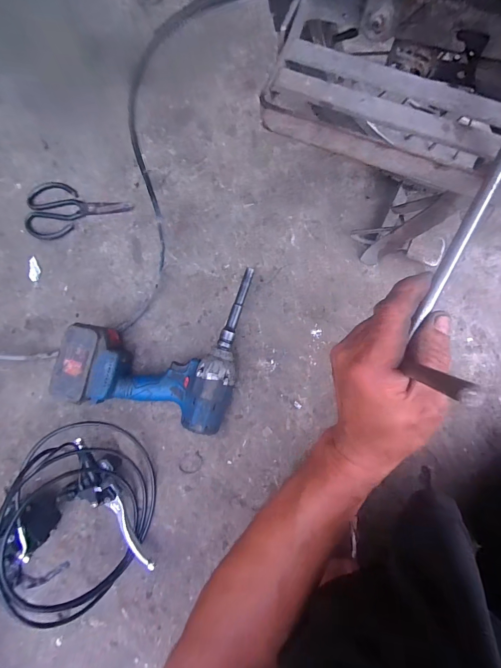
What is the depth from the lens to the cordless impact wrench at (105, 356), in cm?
50.4
